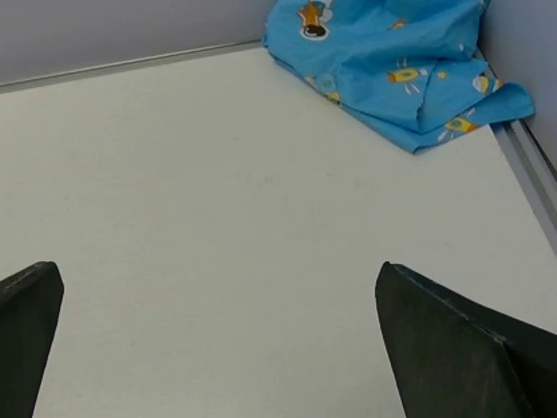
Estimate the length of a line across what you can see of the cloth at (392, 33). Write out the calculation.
True size: about 24.7 cm
Edge pixels: (285, 67), (486, 4)
Size in the image = sqrt((486 - 285)^2 + (67 - 4)^2) = 211 px
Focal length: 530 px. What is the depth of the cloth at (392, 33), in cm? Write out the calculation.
Distance = focal length * true size / size in the image = 530 * 24.7 / 211 = 62.0 cm
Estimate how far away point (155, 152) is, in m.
0.625
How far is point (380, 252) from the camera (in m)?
0.489
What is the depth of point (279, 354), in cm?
45.0
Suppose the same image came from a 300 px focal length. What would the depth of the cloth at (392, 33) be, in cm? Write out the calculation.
Distance = focal length * true size / size in the image = 300 * 24.7 / 211 = 35.1 cm
